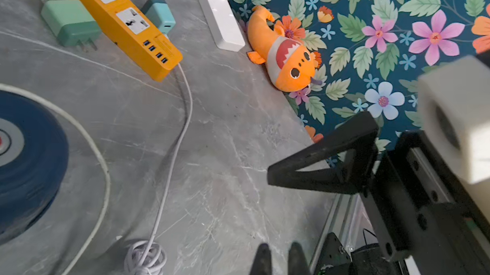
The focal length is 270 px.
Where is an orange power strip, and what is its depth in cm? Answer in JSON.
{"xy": [126, 26], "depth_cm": 36.6}
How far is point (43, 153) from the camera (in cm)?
17.0
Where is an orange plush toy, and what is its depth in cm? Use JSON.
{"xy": [285, 56], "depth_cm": 60.0}
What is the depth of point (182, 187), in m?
0.354
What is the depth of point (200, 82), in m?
0.470
